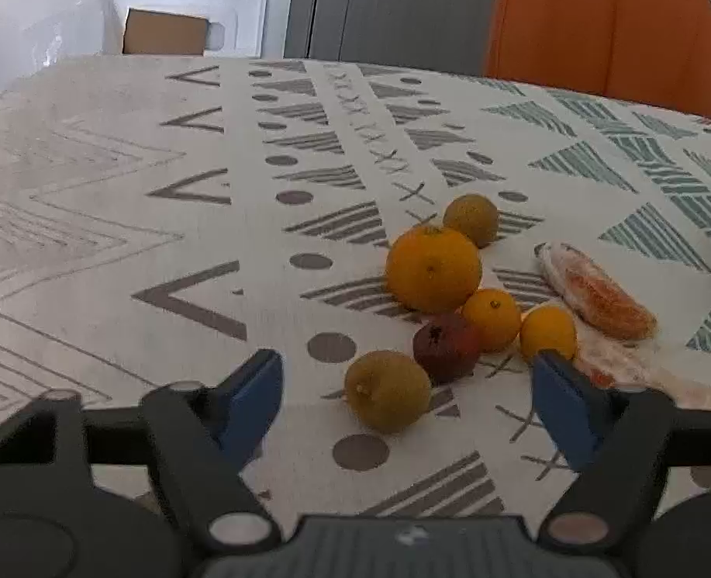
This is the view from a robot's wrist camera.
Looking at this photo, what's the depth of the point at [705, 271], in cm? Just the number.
29.3

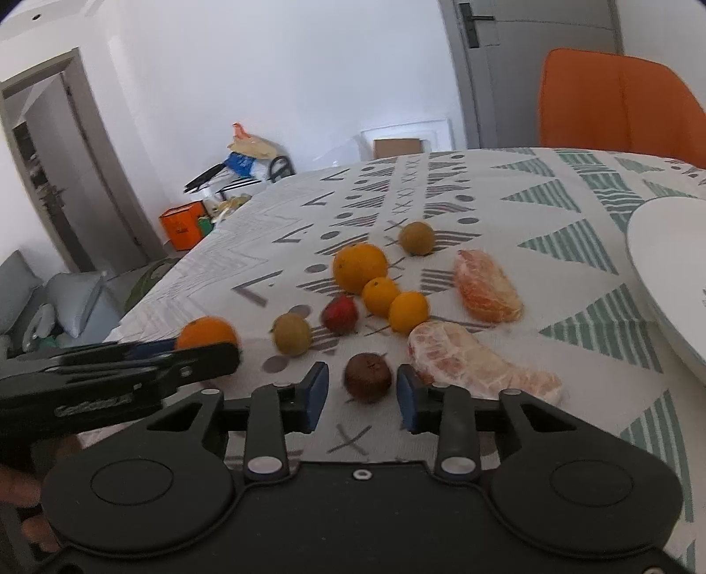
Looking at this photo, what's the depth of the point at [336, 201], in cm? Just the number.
37.4

